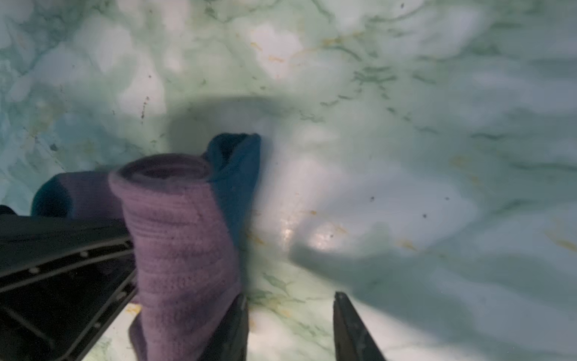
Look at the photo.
* **depth order the spot at pixel (x=334, y=219) vs the spot at pixel (x=557, y=105) - farther:** the spot at pixel (x=334, y=219)
* **the spot at pixel (x=507, y=190) ↔ the spot at pixel (x=535, y=254) distance:** 0.8 in
* **the spot at pixel (x=535, y=254) depth:** 3.0 in
